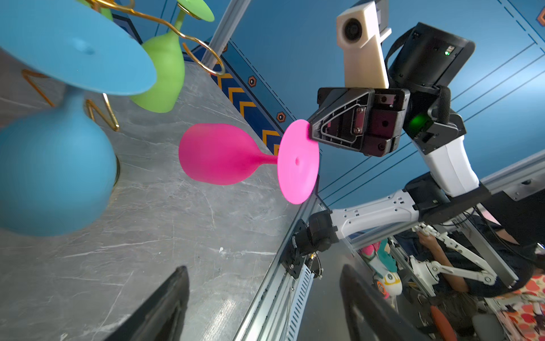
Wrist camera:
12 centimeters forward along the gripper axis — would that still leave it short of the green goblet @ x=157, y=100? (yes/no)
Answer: yes
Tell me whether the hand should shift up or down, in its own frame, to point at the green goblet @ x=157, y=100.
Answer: up
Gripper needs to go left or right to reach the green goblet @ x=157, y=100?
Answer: left
